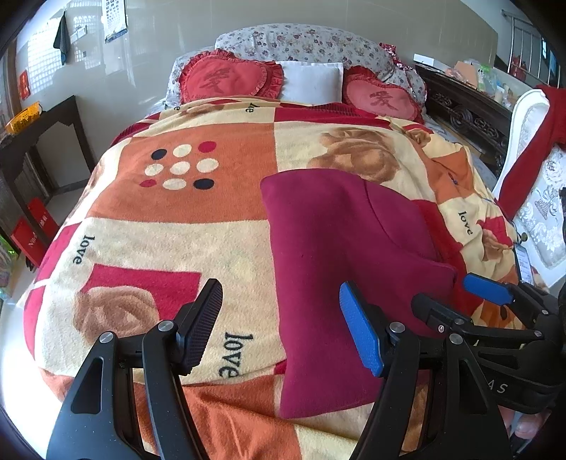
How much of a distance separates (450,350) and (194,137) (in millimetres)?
466

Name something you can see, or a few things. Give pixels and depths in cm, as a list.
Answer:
- patterned blanket [197,226]: 28.8 cm

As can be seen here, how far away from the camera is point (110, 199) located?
291 mm

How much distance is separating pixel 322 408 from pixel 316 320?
7.2 centimetres

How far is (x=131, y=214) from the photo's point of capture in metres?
0.28

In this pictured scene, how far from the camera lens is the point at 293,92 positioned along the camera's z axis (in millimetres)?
711

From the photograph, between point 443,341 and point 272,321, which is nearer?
point 443,341

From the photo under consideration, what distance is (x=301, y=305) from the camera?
0.16 m

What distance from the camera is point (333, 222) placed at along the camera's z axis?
0.693 ft

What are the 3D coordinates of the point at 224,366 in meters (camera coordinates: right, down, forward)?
(-0.053, 0.127, 0.173)

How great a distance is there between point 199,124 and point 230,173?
17.5cm

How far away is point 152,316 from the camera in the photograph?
19.7 cm

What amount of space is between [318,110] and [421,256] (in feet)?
1.41

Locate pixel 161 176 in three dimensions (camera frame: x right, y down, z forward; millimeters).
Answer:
(-212, -99, 341)

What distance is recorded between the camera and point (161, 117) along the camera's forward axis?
1.561 feet

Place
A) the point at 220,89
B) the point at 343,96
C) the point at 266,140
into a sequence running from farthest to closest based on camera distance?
the point at 343,96
the point at 220,89
the point at 266,140

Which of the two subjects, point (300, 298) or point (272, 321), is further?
point (272, 321)

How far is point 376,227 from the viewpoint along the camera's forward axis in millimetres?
212
